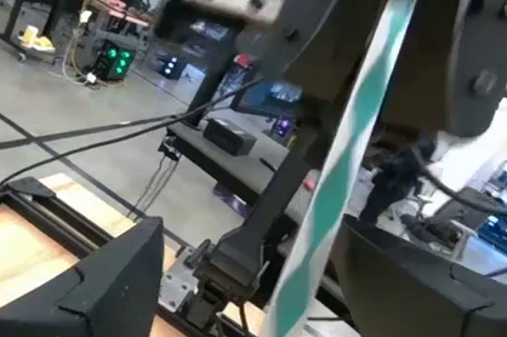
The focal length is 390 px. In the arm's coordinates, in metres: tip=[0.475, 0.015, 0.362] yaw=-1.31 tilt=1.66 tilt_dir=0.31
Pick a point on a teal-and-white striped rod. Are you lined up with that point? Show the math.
Teal-and-white striped rod: pixel (339, 166)
Where the gripper would land if lowered straight down: (244, 227)
Offset right in the picture ≈ 0.006 m
Offset up in the picture ≈ -0.016 m, after correcting for the viewing angle (in raw pixels, the point is above the landing spot)
Picture right, in the arm's axes = (cos(yaw), sin(yaw)) = (cos(-1.31), sin(-1.31)) = (0.258, -0.966)
Picture up, in the arm's axes = (-sin(yaw), cos(yaw)) = (0.966, 0.258)
Move = offset right * picture right + offset up * picture up = 0.006 * (0.258, -0.966) + (-0.016) * (0.966, 0.258) = (-0.014, -0.010) m
New position = tip + move = (0.475, 0.015) + (-0.014, -0.010) = (0.461, 0.005) m
Length of the move = sqrt((-0.014)^2 + (-0.010)^2) = 0.017 m
Lined up (within 0.02 m)? 0.017 < 0.02, so yes
